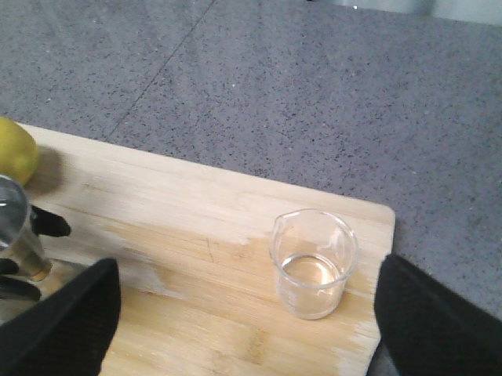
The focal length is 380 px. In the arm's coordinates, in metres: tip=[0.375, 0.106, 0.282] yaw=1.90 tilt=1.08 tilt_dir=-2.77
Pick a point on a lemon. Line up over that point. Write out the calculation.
Lemon: at (18, 145)
Spot straight below the gripper: below the picture
Error right in the picture ≈ -0.181 m
Error up in the picture ≈ 0.162 m
Picture right, in the arm's axes = (cos(yaw), sin(yaw)) = (cos(1.90), sin(1.90)) = (-0.323, 0.946)
Picture up, in the arm's axes = (-sin(yaw), cos(yaw)) = (-0.946, -0.323)
Move = error right × picture right + error up × picture up = -0.181 × (-0.323, 0.946) + 0.162 × (-0.946, -0.323) = (-0.095, -0.224) m
Target = tip + move = (0.375, 0.106) + (-0.095, -0.224) = (0.280, -0.118) m
Length of the move = √((-0.095)² + (-0.224)²) = 0.243 m
Lined up already (within 0.02 m)? 0.243 ≥ 0.02, so no
